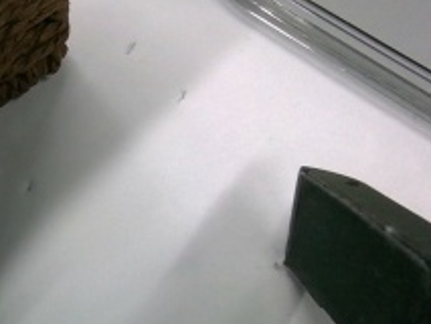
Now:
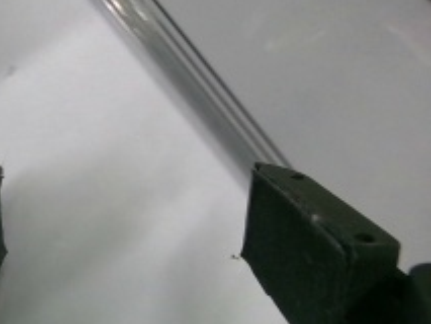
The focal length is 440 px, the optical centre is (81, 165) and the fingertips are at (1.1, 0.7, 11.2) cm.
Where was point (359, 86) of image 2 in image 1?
out of view
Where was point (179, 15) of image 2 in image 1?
[347, 12]
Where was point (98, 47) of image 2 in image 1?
[262, 59]
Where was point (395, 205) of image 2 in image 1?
out of view
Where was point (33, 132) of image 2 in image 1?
[221, 147]
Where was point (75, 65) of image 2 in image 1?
[246, 78]
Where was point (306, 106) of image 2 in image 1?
out of view
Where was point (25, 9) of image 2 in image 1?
[181, 38]
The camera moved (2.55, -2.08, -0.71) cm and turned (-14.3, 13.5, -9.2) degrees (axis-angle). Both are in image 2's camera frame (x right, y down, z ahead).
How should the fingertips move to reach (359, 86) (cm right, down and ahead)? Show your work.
Same point in image 1: out of view, so can't triangulate
Depth by eye ≈ 16.3 cm
Right of the camera = (x - centre x) * depth / focal length = (359 - 81) * 16.3 / 440 = 10.3 cm
Down from the camera = (y - centre y) * depth / focal length = (86 - 165) * 16.3 / 440 = -2.9 cm
Offset = (right, down, depth) - fingertips = (10.3, -2.9, 16.3) - (1.1, 0.7, 11.2) = (9.2, -3.6, 5.1) cm
Would the fingertips close on that exact spot? no
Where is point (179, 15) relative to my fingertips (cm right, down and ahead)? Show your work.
Same point in image 1: (347, 12)
Lens distortion: small
Without the rotation = (347, 12) rotated by (14.3, -13.5, 9.2) degrees = (269, -60)
Disparity in x = 269 - 179 = 90 px
Pixels from centre = 269 - 81 = 188 px
Depth = (focal length * move right - pixels from centre * move ahead) / disparity = (440 * 2.55 - 188 * (-0.71)) / 90 = (1122 - (-133.48)) / 90 = 1255.48 / 90 = 13.9 cm
Right of the camera = (x - centre x) * depth / focal length = (179 - 81) * 13.9 / 440 = 3.1 cm
Down from the camera = (y - centre y) * depth / focal length = (15 - 165) * 13.9 / 440 = -4.7 cm
Offset = (right, down, depth) - fingertips = (3.1, -4.7, 13.9) - (1.1, 0.7, 11.2) = (2.0, -5.4, 2.7) cm
Would the fingertips close on that exact spot? no
